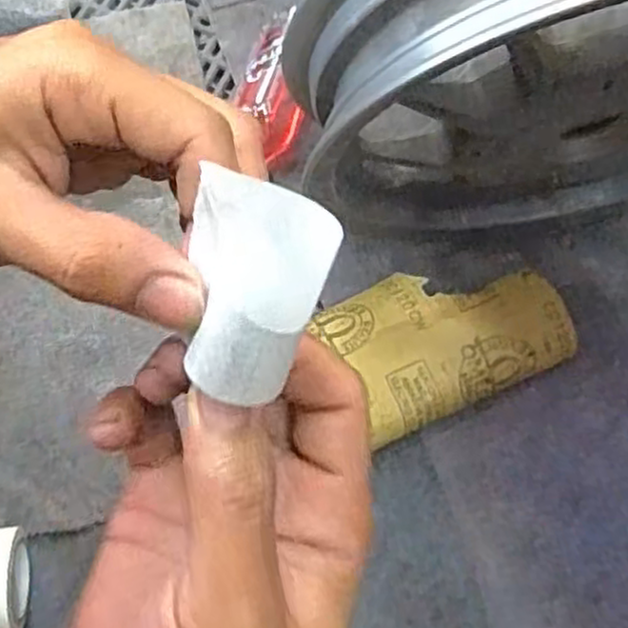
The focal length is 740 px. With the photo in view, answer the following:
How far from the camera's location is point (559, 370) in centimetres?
55.0

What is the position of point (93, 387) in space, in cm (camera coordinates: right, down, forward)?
(-14.9, 4.3, 51.4)

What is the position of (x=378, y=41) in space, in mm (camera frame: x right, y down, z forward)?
(32, -135, 344)

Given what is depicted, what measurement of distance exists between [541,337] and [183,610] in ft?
1.243

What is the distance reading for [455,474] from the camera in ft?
1.740

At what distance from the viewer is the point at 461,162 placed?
42.6 cm

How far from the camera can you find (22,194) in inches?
6.95

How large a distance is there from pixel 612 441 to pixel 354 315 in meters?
0.195

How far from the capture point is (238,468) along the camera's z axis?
7.62 inches

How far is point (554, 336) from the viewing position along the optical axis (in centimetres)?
52.4

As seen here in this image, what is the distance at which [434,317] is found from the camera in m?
0.514

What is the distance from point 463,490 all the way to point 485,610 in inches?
2.61

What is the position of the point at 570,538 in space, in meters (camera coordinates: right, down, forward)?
(0.161, 0.132, 0.532)

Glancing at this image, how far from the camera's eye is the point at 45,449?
50.4cm

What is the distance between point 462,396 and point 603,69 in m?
0.232

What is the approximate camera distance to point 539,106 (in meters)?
0.368
